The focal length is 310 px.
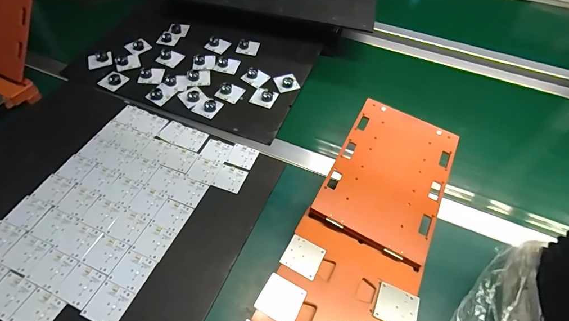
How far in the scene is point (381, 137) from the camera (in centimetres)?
50.4

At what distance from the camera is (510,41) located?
1.137 m

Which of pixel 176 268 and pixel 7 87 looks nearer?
pixel 176 268

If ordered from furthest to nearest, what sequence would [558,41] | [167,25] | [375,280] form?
[558,41], [167,25], [375,280]

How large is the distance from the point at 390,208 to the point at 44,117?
65.2cm

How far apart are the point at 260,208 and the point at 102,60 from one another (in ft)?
1.596

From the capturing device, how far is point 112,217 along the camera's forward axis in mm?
463

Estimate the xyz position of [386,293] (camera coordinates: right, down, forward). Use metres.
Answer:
(0.125, 0.163, 0.395)

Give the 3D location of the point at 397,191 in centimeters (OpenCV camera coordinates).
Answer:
(16.3, 4.4, 45.7)

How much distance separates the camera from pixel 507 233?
0.463m

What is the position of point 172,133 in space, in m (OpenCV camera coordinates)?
(-0.204, -0.050, 0.569)

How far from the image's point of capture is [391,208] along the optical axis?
1.457 ft

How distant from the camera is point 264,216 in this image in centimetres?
48.8

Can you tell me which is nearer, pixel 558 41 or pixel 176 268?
pixel 176 268

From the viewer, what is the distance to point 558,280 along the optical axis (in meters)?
0.369

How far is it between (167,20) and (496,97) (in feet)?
3.000

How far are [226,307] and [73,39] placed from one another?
115.3 cm

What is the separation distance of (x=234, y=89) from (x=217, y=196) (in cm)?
24.2

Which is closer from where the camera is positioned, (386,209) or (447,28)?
(386,209)

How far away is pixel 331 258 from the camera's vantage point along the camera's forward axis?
16.49 inches

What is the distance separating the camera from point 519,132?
0.896 meters

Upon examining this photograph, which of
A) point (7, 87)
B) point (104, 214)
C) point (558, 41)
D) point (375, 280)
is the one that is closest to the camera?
point (375, 280)

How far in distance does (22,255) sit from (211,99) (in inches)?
14.61
